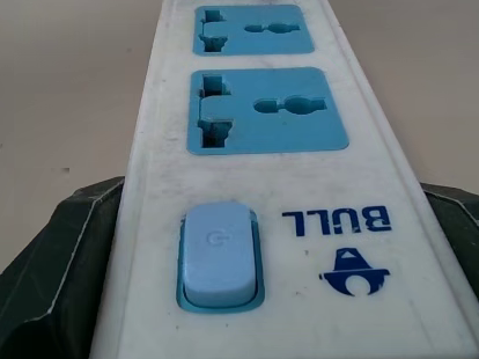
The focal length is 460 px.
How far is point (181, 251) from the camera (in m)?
0.069
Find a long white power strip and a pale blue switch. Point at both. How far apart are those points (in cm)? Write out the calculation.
Long white power strip: at (284, 259), depth ~ 7.0 cm
Pale blue switch: at (219, 262), depth ~ 6.6 cm
Gap across the image ~ 1.0 cm
Depth gap = 7.0 - 6.6 = 0.4 cm
Distance = sqrt(gap across the image**2 + depth gap**2) = sqrt(1.0**2 + 0.4**2) = 1.1 cm
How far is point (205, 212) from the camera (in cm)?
7.2
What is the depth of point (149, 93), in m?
0.107
